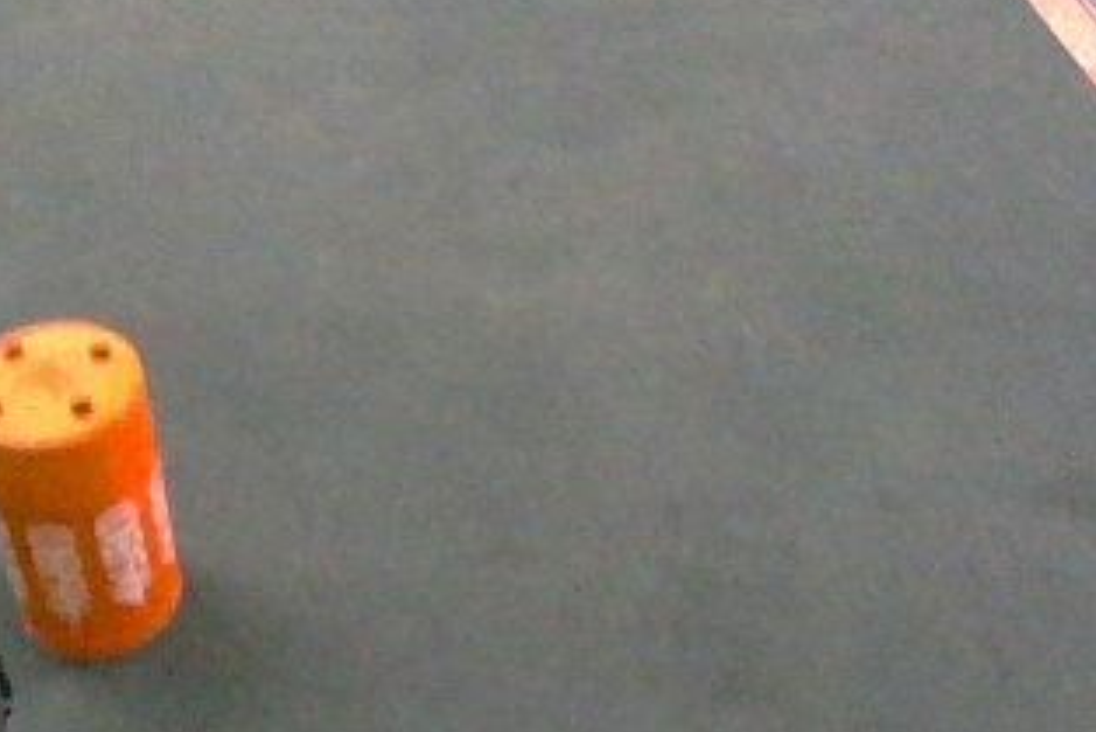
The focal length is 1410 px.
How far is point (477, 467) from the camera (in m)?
0.437
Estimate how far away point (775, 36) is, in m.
0.688
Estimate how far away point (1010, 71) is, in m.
0.658
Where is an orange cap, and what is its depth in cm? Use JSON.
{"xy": [64, 488], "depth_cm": 33.6}
